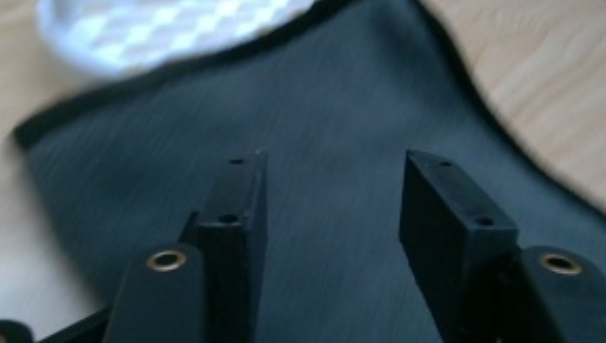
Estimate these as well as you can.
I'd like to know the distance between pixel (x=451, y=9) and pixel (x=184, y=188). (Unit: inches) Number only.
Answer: 9.6
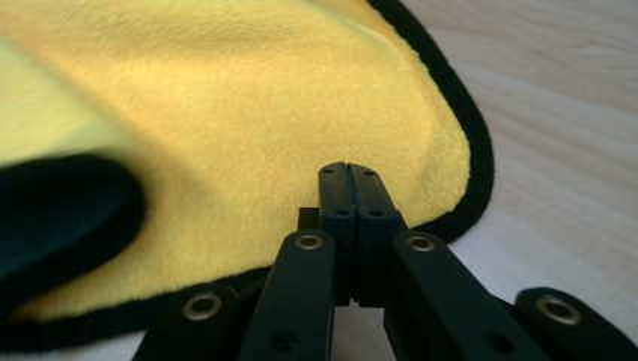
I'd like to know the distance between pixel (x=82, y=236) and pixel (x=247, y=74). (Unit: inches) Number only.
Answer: 3.1
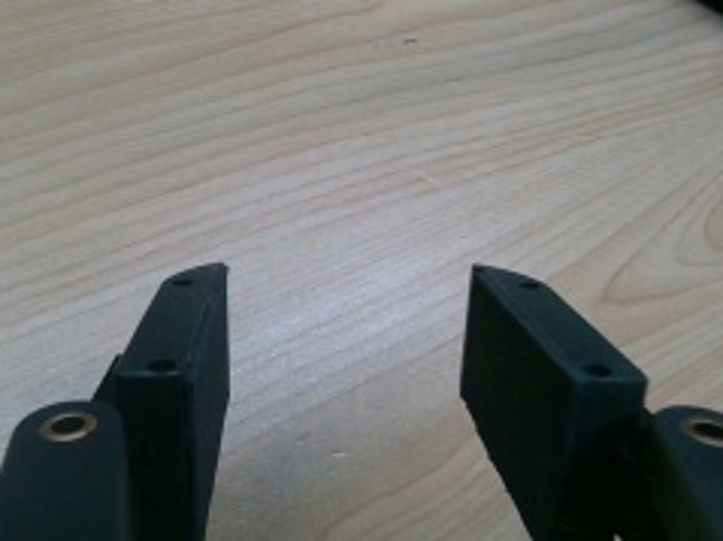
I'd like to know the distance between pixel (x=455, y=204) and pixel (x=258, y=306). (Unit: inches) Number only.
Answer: 2.6
